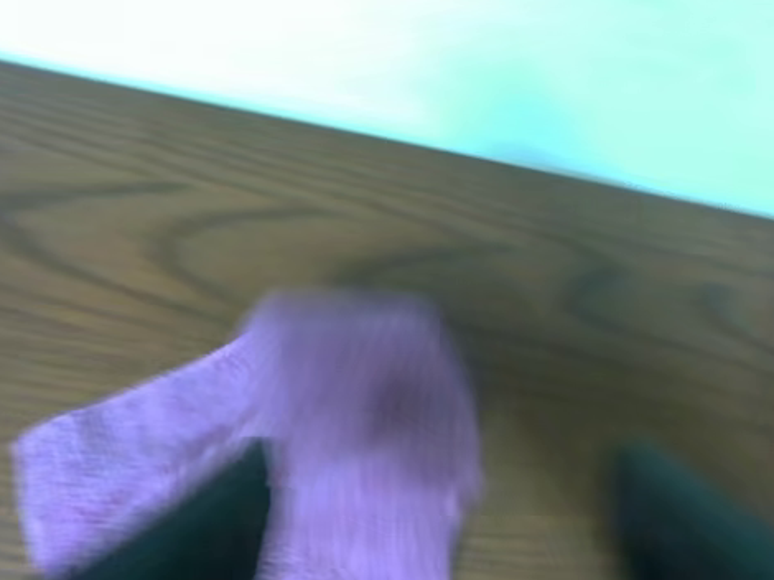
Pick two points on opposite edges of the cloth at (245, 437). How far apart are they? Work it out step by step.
Physical size ≈ 21.8 cm
Edge pixels: (22, 437), (476, 437)
Size in the image = 476 − 22 = 454 px
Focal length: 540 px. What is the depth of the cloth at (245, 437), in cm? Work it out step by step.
Distance = focal length × physical size ÷ size in the image = 540 × 21.8 ÷ 454 = 25.9 cm
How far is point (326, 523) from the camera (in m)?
0.245
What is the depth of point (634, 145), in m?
0.364
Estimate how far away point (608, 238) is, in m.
0.356
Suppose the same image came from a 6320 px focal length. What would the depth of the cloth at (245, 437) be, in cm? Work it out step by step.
Distance = focal length × physical size ÷ size in the image = 6320 × 21.8 ÷ 454 = 303.5 cm
